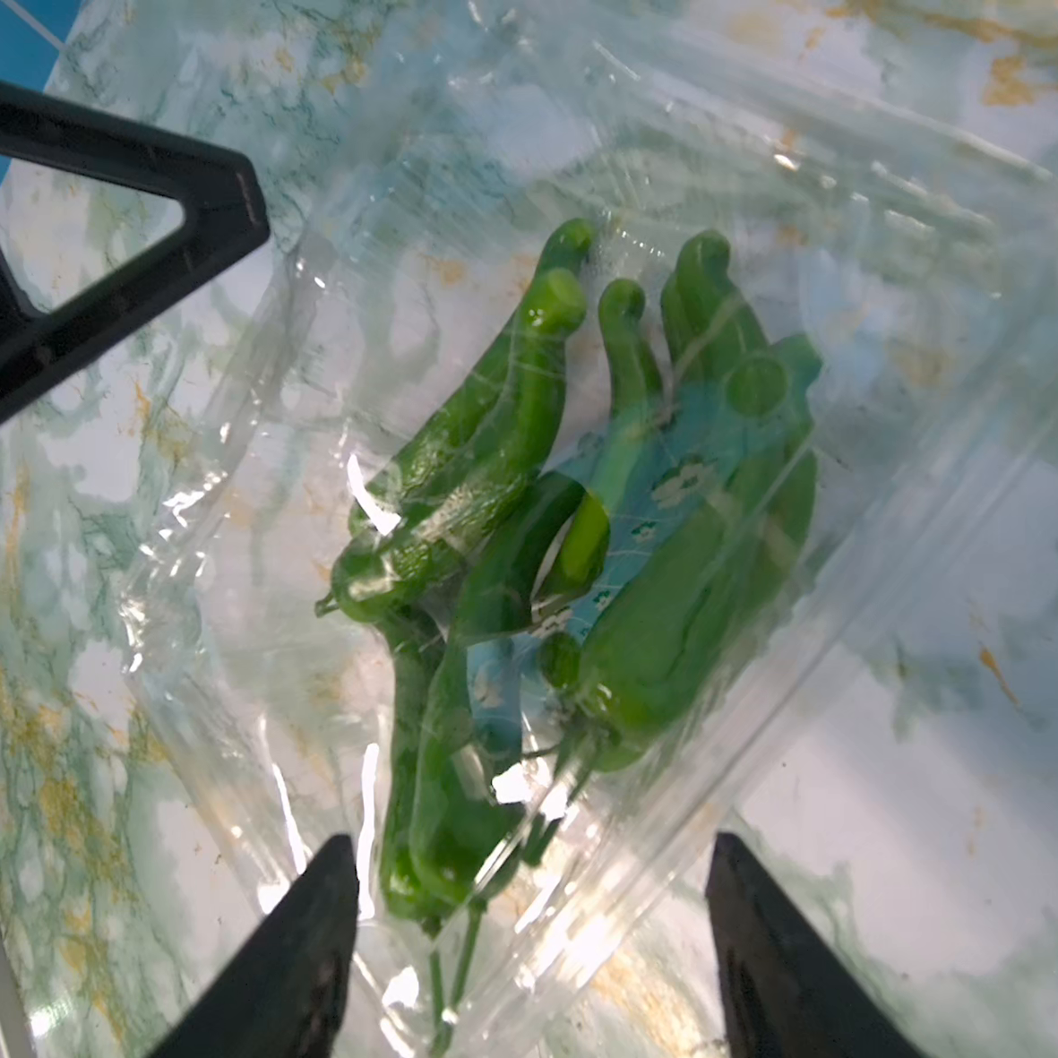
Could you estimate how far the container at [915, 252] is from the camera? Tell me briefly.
Estimated at 5.4in.

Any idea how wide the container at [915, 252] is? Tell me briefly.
Looks like 11.2in.

